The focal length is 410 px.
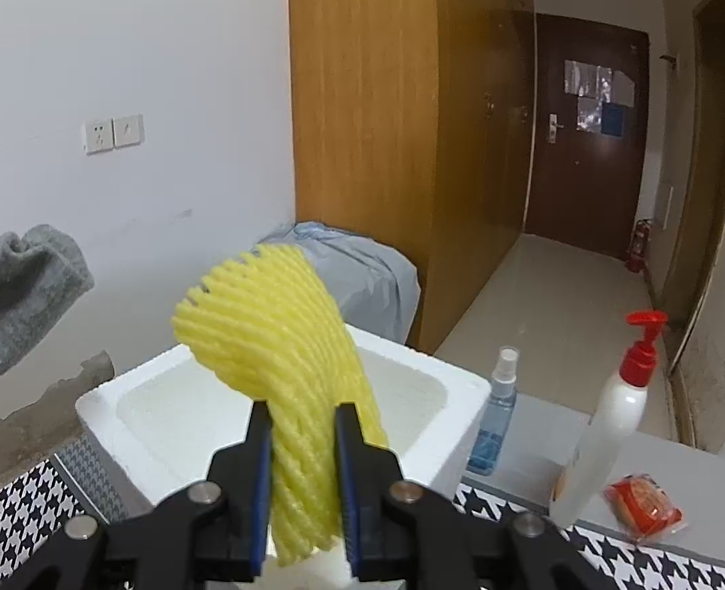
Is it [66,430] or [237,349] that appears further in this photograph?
[66,430]

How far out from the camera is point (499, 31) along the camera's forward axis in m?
1.756

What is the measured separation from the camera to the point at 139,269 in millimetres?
1086

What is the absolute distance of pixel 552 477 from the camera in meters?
0.350

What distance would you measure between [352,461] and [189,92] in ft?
4.189

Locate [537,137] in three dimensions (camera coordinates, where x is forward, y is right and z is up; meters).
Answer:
(3.226, 1.590, 1.381)

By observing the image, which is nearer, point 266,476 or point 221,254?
point 266,476

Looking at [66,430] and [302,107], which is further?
[302,107]

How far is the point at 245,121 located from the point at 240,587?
1.413m

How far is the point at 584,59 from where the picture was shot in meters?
2.701

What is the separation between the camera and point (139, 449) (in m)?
0.165

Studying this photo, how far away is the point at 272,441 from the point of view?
10.2 cm

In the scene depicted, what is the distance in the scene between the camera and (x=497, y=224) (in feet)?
8.026

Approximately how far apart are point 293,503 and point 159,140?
3.924 feet

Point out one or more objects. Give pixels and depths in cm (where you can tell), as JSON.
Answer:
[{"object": "yellow foam fruit net", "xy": [282, 361]}, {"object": "small blue spray bottle", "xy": [495, 415], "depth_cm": 33.6}, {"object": "red snack packet", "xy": [643, 511]}, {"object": "houndstooth cloth", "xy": [703, 588]}]

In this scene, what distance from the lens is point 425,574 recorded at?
0.056 metres

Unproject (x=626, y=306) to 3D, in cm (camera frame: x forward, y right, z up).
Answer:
(237.8, 182.1, -5.9)

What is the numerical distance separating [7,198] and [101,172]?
0.278 metres
